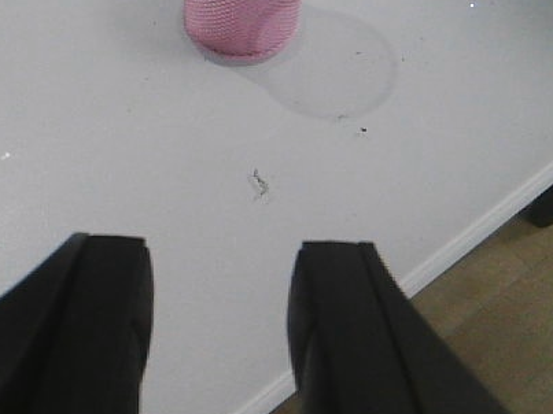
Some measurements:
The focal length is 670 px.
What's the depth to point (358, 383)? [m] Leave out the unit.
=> 0.085
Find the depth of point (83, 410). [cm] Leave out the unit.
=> 7.6
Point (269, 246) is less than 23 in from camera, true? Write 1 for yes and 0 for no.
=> 1
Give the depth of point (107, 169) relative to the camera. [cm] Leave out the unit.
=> 39.8
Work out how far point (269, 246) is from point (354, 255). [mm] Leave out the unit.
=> 271
